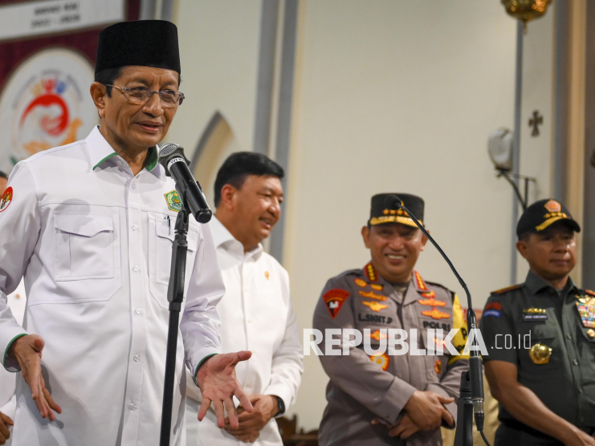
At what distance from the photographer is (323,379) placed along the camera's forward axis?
498 centimetres

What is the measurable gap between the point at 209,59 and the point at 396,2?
1716 millimetres

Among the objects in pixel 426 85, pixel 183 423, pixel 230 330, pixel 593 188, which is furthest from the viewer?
pixel 426 85

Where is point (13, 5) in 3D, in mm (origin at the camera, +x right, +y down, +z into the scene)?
(-2876, -2206, 7030)

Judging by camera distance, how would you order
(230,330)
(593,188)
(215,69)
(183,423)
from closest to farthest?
(183,423) → (230,330) → (593,188) → (215,69)

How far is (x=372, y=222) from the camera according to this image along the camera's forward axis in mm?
3093

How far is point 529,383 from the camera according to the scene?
9.27ft

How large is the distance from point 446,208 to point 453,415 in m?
2.34

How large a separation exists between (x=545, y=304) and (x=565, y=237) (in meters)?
0.30

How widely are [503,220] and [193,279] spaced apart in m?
3.07

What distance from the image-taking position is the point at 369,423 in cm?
276

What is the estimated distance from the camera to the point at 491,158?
4559 mm

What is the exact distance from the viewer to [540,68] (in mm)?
4293

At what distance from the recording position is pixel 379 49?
5.28m

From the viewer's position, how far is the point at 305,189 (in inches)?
211

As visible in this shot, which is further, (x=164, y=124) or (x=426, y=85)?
(x=426, y=85)

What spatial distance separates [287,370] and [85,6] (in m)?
5.14

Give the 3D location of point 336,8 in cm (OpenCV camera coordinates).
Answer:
(30, -168, 547)

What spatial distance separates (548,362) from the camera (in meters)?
2.82

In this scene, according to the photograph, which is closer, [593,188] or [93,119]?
[593,188]

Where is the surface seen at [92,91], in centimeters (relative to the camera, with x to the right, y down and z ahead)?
(-56, -36, 192)

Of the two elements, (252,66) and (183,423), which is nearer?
(183,423)

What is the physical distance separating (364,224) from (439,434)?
8.12ft
